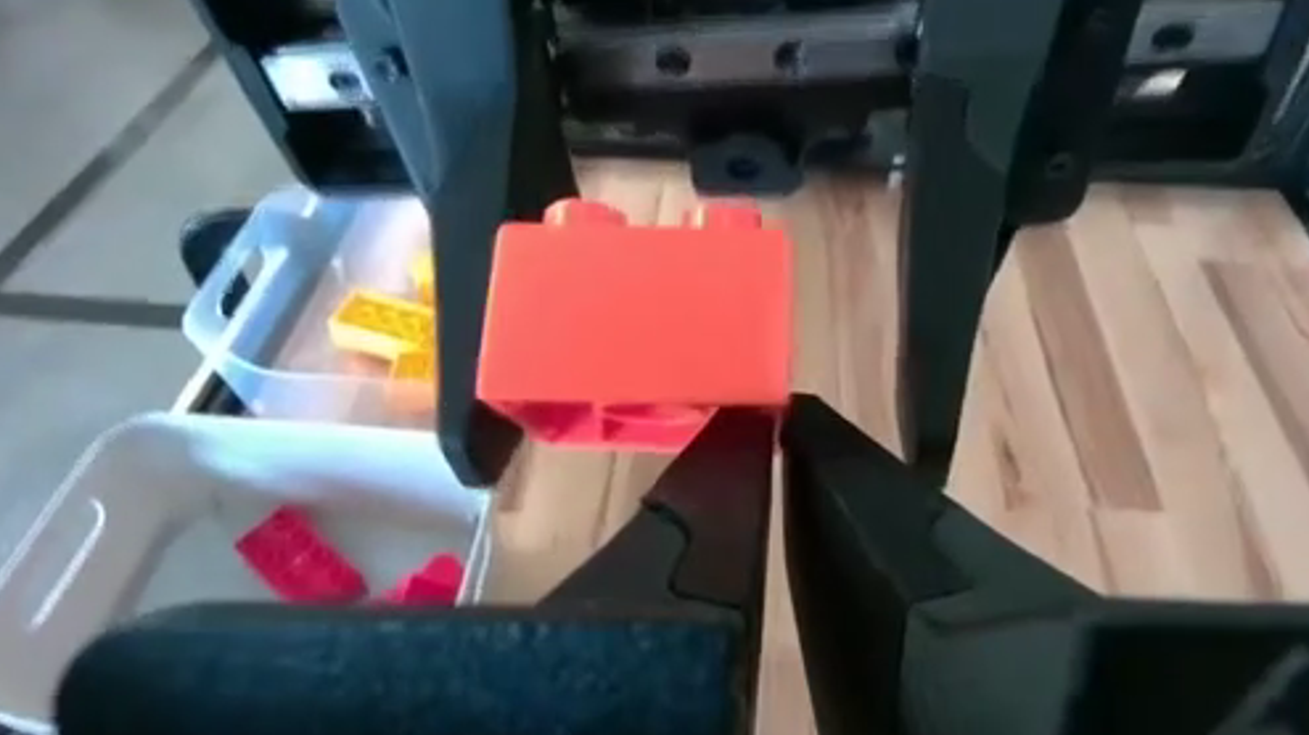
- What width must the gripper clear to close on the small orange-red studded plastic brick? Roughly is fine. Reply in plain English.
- About 4 cm, judging by the image.
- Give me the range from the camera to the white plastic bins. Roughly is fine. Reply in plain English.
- That's 36 cm.
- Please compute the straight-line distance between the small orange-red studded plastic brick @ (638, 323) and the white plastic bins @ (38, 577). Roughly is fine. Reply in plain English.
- Roughly 40 cm.
